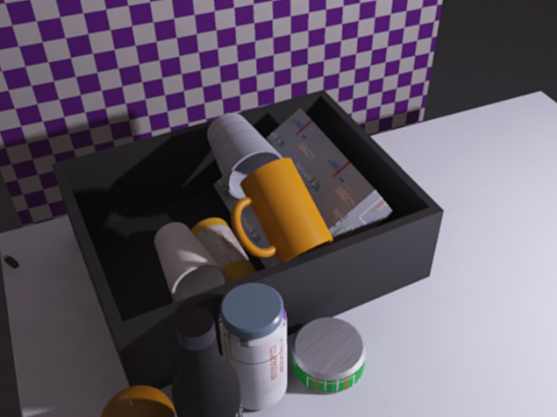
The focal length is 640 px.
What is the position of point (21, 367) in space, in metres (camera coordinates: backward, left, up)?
(-0.752, 0.296, -0.184)

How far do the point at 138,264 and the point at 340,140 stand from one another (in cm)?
33.5

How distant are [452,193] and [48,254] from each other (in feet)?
1.929

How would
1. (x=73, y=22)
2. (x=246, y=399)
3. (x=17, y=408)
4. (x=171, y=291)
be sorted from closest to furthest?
(x=246, y=399) → (x=171, y=291) → (x=73, y=22) → (x=17, y=408)

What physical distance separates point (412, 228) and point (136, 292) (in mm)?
359

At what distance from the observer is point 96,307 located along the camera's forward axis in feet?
2.672

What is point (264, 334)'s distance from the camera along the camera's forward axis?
61.5cm

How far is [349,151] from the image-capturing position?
0.919 m

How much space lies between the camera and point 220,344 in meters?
0.726

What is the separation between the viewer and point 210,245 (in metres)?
0.811

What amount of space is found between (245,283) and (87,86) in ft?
2.281

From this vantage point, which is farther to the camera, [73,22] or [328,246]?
[73,22]

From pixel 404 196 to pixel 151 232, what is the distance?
1.169ft

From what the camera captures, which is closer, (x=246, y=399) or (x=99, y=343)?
(x=246, y=399)

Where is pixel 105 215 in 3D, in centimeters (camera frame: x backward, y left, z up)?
(-91.1, 24.2, -0.9)

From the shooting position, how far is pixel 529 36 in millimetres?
2674

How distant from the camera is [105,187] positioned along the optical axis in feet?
2.893

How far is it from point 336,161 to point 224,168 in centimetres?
14.1

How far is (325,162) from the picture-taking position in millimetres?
819

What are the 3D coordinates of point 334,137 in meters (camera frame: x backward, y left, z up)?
(-0.950, -0.084, 0.105)

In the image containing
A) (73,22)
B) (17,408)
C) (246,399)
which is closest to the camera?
(246,399)

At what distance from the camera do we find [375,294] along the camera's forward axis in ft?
2.655
